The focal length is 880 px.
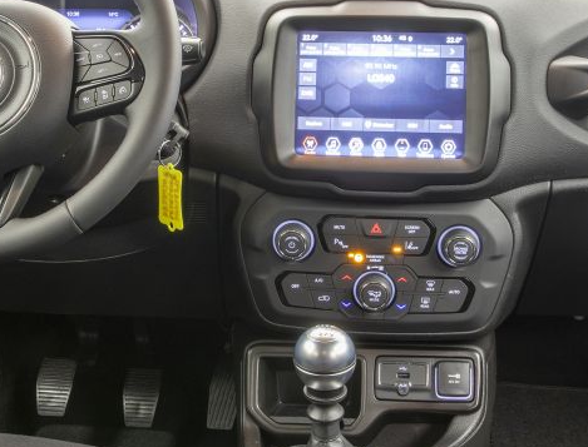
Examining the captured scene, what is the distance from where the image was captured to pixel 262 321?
1.49m

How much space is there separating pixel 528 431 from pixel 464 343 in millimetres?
595

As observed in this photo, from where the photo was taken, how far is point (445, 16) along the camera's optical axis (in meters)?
1.28

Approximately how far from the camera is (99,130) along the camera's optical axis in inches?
45.1

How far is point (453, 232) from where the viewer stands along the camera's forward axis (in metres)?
1.38

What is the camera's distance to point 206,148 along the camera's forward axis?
135 centimetres

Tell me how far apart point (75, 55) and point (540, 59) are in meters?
0.69

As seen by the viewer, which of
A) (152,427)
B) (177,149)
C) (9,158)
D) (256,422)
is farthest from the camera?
(152,427)

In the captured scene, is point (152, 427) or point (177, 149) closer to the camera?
point (177, 149)

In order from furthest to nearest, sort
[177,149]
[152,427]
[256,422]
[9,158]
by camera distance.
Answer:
[152,427]
[256,422]
[177,149]
[9,158]

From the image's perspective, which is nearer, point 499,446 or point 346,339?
point 346,339

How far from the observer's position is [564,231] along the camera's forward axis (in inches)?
57.3

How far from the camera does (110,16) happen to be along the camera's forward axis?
1.48m

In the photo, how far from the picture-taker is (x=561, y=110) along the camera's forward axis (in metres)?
1.35

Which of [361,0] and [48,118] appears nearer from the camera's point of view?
[48,118]

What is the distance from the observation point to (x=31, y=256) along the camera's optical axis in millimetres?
994

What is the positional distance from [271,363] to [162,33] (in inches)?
28.2

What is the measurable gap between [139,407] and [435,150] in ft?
3.04

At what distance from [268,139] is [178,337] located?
2.39ft

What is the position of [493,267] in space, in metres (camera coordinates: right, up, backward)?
(0.31, -0.07, -1.42)

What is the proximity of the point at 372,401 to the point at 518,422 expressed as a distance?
0.66m

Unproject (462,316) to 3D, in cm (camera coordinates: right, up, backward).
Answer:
(26, -15, -144)

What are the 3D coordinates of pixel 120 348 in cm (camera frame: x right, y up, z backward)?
(-38, -27, -192)
